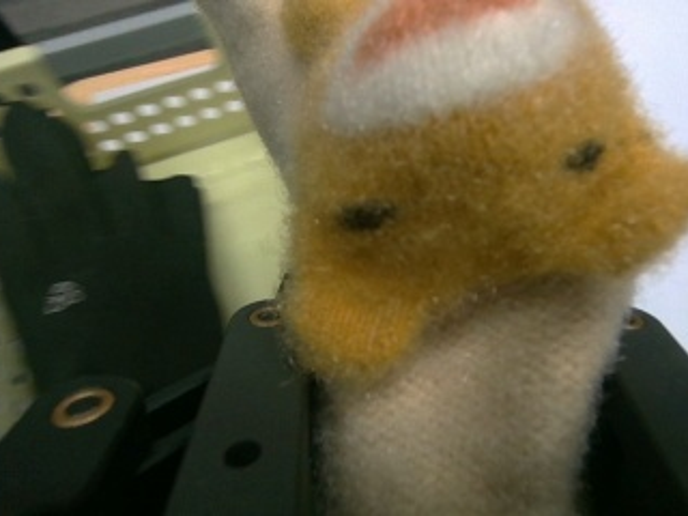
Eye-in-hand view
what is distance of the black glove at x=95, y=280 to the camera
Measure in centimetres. Approximately 22.4 cm.
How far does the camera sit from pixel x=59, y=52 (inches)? Its depth is about 9.9 in.
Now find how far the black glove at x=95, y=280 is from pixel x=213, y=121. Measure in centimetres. It comes to 11.8 cm.
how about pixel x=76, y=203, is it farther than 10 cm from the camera Yes
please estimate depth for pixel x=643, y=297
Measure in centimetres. It's 23.2 cm away.
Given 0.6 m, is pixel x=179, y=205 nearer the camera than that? Yes
